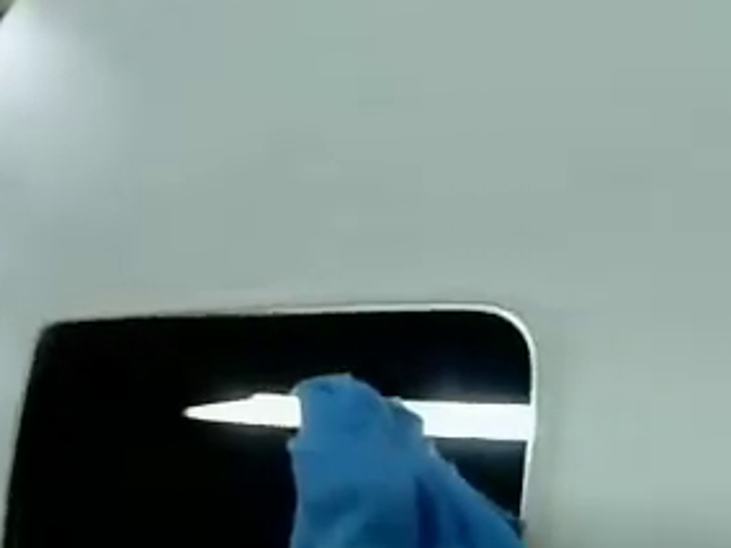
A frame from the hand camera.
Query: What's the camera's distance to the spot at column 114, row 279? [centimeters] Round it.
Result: 22 cm.
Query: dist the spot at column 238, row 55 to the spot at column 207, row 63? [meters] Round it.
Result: 0.02 m.
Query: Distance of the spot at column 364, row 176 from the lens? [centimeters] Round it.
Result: 18 cm.
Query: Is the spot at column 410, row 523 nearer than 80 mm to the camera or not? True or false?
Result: False.
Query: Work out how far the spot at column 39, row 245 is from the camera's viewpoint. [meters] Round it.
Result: 0.28 m.
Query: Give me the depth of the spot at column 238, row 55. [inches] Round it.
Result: 10 in.
